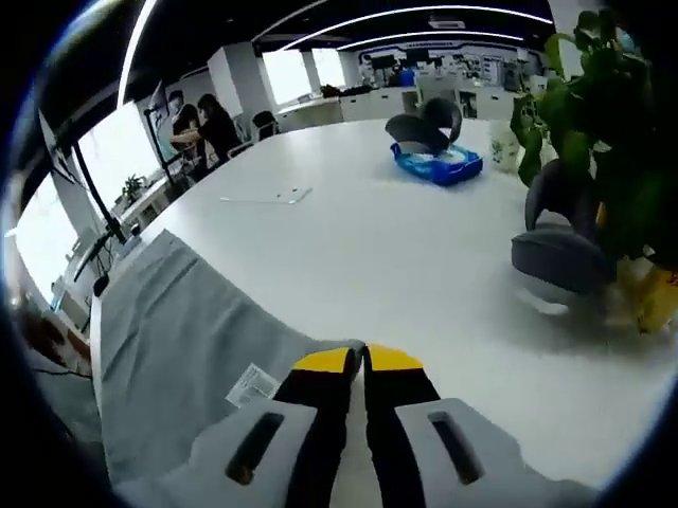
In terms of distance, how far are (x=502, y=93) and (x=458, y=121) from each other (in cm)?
215.2

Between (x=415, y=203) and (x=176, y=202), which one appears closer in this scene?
(x=415, y=203)

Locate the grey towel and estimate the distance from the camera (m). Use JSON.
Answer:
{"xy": [179, 339], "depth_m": 0.193}

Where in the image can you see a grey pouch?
[556,259]

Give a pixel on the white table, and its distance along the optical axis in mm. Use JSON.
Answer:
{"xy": [424, 275], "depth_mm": 210}

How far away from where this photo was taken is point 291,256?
275 millimetres

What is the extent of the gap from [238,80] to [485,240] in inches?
186.10

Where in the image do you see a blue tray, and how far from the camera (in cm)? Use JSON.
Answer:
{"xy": [435, 165], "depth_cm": 31.4}

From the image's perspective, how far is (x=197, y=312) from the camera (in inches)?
8.79

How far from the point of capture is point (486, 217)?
248mm

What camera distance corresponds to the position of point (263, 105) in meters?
3.574

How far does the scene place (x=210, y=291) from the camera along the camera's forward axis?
247mm

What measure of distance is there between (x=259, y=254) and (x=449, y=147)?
1.219 ft

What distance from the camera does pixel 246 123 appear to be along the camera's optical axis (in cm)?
265.7

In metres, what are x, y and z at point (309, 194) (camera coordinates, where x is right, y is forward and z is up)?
(-0.076, 0.392, 0.094)

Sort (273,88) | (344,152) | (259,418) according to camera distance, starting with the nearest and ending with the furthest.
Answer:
(259,418), (344,152), (273,88)

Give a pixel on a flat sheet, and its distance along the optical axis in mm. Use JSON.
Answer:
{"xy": [265, 197], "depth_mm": 434}

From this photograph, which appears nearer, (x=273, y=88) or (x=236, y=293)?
(x=236, y=293)

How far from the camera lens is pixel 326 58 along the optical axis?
4.572 meters

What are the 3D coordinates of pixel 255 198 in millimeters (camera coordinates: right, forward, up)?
(-206, 443, 103)

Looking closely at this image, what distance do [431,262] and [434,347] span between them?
0.297 ft

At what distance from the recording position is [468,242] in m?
0.226
